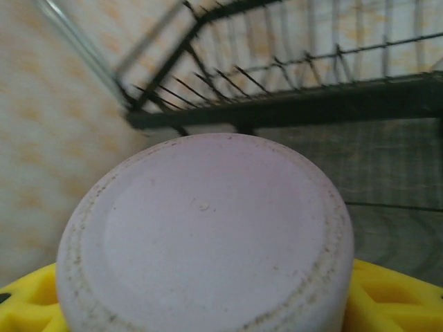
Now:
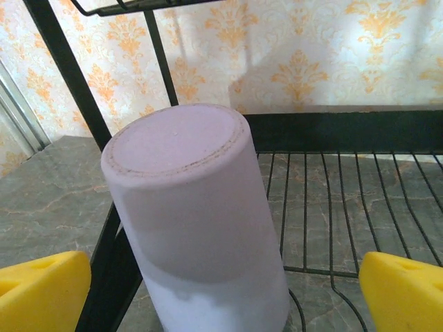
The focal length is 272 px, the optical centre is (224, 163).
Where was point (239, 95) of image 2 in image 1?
[273, 84]
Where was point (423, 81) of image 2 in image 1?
[395, 66]
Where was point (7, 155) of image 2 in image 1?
[132, 135]
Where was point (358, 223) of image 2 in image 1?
[345, 166]
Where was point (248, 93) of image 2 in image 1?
[279, 82]
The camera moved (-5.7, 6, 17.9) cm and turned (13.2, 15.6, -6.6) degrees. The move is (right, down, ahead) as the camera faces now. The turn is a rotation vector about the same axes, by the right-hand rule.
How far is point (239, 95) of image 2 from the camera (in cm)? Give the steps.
Same point in image 1: (273, 84)
Lens distortion: small
With the camera's turn undone = (273, 84) rotated by (-13.2, -15.6, 6.6) degrees = (203, 151)
Disparity in y = 151 - 95 = 56 px
Pixels from centre = 151 - 163 = -12 px
Depth = (focal length * move down - pixels from centre * move ahead) / disparity = (272 * 6 - (-12) * 17.9) / 56 = (1632 - (-214.8)) / 56 = 1846.8 / 56 = 33.0 cm
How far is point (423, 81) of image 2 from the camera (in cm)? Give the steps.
Same point in image 1: (395, 66)
Lens distortion: small
With the camera's turn undone = (395, 66) rotated by (-13.2, -15.6, 6.6) degrees = (305, 153)
Disparity in x = 305 - 423 = -118 px
Pixels from centre = 305 - 224 = 81 px
Depth = (focal length * move right - pixels from centre * move ahead) / disparity = (272 * (-5.7) - 81 * 17.9) / (-118) = (-1550.4 - 1449.9) / (-118) = -3000.3 / (-118) = 25.4 cm
